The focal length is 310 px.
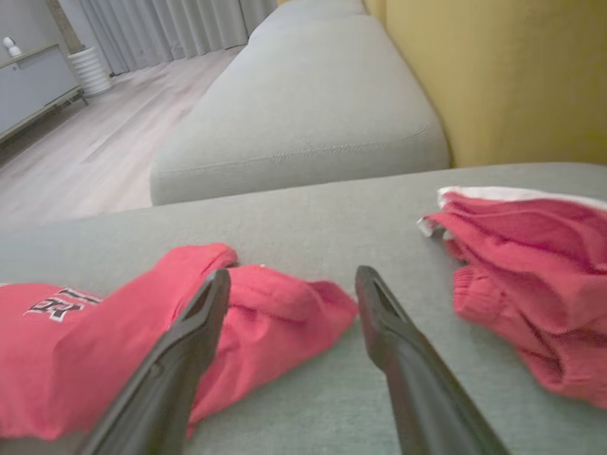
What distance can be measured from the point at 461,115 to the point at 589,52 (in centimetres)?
16.8

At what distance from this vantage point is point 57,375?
0.146 metres

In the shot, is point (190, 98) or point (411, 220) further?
point (190, 98)

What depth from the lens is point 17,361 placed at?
16.2 cm

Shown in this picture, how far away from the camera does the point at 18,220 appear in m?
1.292

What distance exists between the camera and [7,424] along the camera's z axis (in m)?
0.150

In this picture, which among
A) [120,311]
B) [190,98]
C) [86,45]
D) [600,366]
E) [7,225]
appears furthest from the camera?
[86,45]

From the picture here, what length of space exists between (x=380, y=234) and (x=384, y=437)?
166mm

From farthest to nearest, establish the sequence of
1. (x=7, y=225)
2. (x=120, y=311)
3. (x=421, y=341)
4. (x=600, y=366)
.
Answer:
(x=7, y=225)
(x=120, y=311)
(x=600, y=366)
(x=421, y=341)

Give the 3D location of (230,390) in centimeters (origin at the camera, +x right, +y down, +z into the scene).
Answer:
(-4.2, 9.3, 16.8)

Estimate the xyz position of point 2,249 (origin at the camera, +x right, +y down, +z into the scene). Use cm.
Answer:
(-41.4, 2.9, 39.5)

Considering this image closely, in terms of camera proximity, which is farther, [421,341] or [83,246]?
[83,246]

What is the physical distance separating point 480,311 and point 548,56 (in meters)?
0.353

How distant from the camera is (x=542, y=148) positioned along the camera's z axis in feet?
1.388

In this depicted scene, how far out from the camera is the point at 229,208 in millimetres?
369

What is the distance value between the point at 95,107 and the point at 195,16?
1481 millimetres

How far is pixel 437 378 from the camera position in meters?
0.067

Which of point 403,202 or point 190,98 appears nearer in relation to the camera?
point 403,202

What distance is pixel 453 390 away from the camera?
0.064 metres

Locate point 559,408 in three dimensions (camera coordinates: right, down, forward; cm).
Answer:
(13.7, 9.6, 15.9)

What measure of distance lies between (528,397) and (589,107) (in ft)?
1.264

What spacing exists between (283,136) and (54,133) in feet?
8.396

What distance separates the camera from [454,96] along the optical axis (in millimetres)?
524
